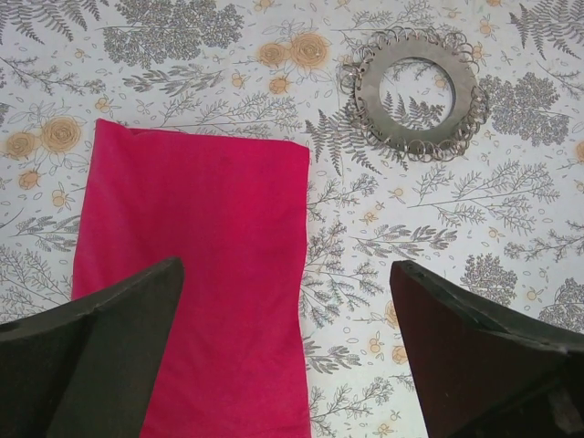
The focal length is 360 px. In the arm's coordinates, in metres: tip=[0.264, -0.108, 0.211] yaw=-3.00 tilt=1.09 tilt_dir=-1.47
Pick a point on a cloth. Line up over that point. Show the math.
Cloth: pixel (232, 378)
Spot straight below the gripper: (273, 285)
Gap right in the image ~ -0.035 m
Gap up in the image ~ -0.082 m
Image right, in the arm's axes = (cos(yaw), sin(yaw)) = (cos(-3.00), sin(-3.00)) = (-0.990, -0.141)
Image up, in the arm's axes = (-sin(yaw), cos(yaw)) = (0.141, -0.990)
Move = gap right * image right + gap up * image up = -0.035 * (-0.990, -0.141) + (-0.082) * (0.141, -0.990) = (0.023, 0.086) m
Goal = tip + move = (0.264, -0.108) + (0.023, 0.086) = (0.287, -0.022) m
Length of the move = sqrt(0.023**2 + 0.086**2) = 0.089 m
Lined up already (within 0.02 m)? 0.089 >= 0.02, so no
